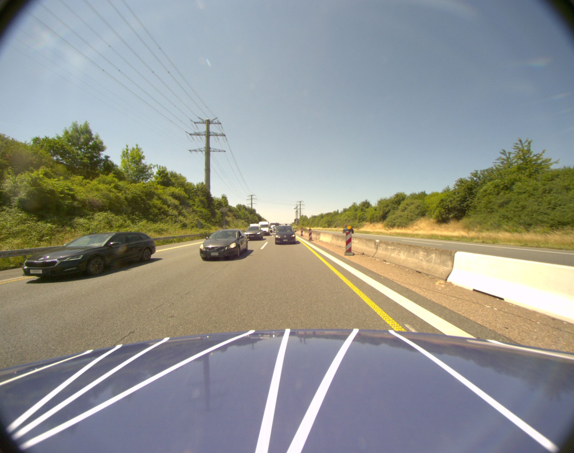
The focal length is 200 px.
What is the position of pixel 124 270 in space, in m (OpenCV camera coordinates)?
(-6.85, 1.73, 8.46)

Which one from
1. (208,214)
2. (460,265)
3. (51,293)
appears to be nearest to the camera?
(460,265)

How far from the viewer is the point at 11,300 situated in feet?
16.6

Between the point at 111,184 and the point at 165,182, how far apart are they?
63.5ft

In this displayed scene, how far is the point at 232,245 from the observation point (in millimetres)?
9685

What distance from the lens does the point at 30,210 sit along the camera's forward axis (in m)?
13.8

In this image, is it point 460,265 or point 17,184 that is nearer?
point 460,265

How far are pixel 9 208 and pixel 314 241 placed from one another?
72.2 feet

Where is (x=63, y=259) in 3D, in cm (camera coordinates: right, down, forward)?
(-715, 98, 643)

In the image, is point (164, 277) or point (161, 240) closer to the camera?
point (164, 277)

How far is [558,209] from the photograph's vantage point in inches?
744

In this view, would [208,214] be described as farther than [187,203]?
Yes

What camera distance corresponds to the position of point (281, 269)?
7805 mm

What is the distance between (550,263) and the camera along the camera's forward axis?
30.4 ft

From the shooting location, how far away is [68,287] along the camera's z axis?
6125 millimetres

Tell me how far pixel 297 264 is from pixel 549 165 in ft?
117

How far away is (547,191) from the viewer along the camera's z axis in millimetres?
20884

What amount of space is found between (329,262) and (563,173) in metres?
30.4

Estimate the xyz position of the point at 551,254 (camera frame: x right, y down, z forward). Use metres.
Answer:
(16.61, 1.64, 12.69)

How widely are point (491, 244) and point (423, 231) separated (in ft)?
51.6

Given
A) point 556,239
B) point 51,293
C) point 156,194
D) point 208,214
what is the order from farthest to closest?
point 208,214 > point 156,194 > point 556,239 > point 51,293

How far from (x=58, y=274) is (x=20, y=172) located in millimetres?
20343

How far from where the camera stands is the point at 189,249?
51.9ft
